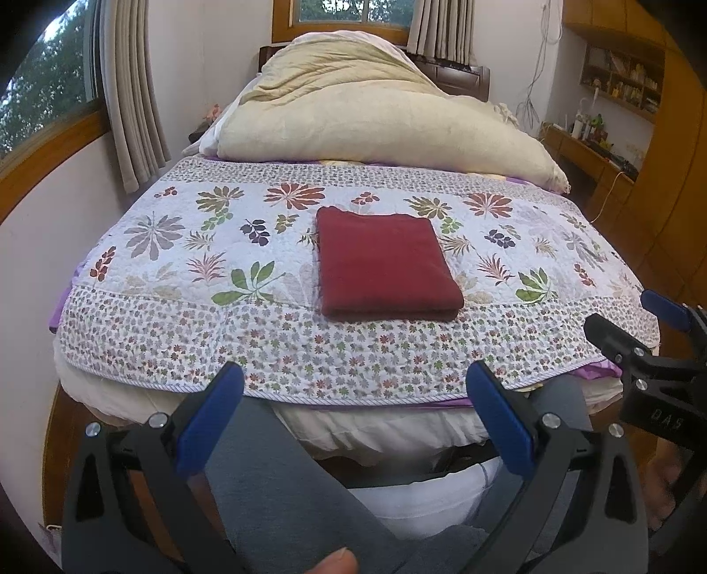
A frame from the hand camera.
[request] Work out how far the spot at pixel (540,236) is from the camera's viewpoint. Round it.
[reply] 25 in
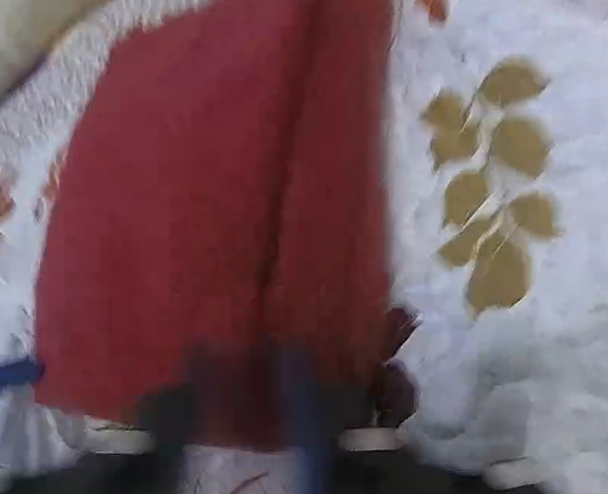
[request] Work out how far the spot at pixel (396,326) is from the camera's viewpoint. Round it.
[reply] 6 in
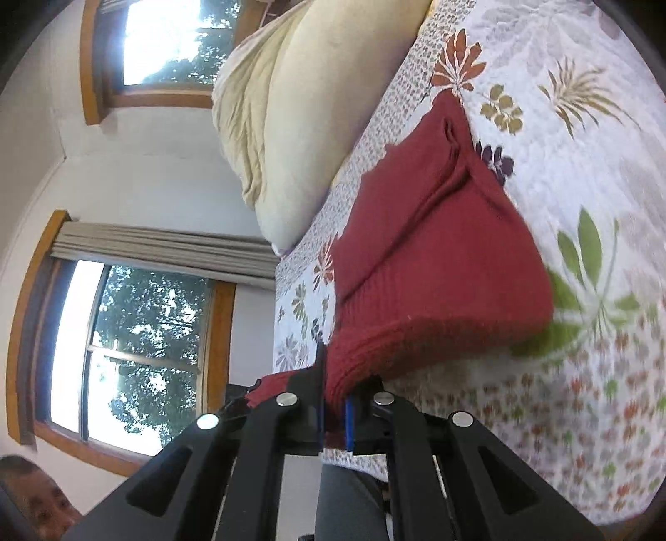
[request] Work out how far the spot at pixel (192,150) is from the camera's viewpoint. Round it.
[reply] 70 in
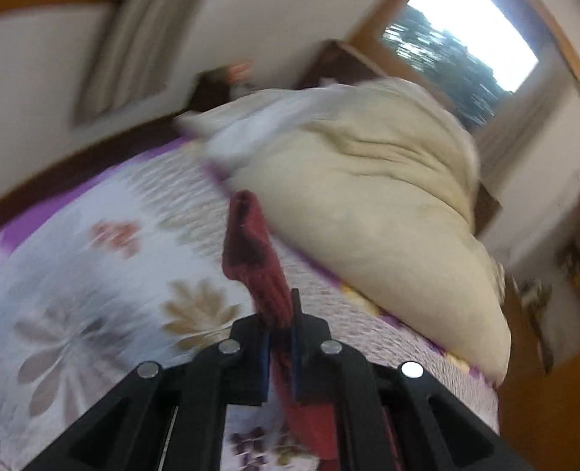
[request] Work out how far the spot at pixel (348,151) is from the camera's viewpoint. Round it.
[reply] 25 in
